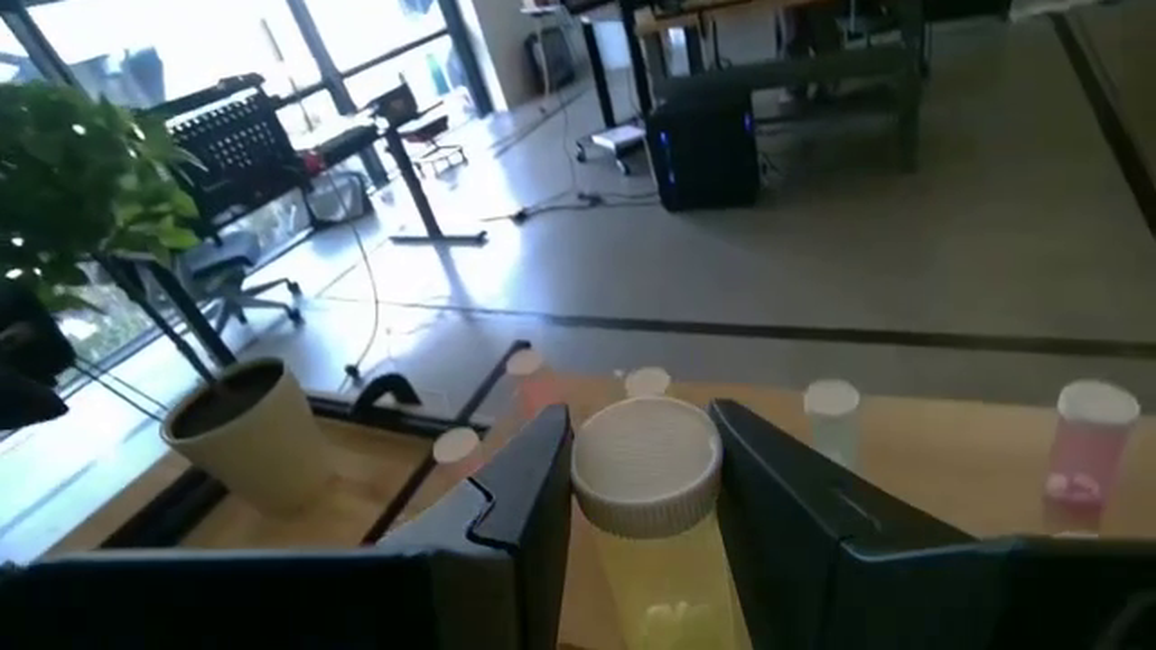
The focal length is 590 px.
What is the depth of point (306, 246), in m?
3.94
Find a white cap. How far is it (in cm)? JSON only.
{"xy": [833, 396], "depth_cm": 29.6}
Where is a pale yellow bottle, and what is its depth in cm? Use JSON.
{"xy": [647, 445], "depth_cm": 9.7}
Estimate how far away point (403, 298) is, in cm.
295.2
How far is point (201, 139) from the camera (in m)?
2.00
